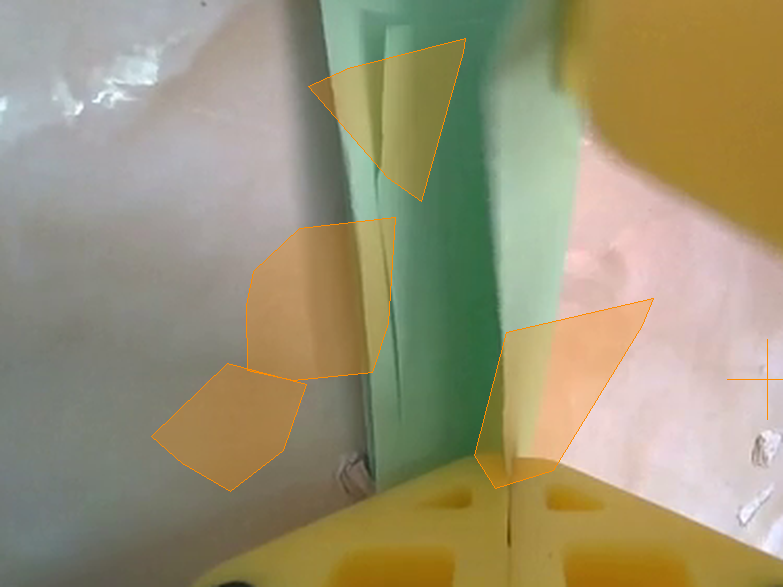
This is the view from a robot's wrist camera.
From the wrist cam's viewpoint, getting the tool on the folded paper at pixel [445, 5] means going up.
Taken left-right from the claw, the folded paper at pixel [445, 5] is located 0.007 m left.
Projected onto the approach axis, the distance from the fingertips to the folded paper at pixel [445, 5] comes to 0.019 m.
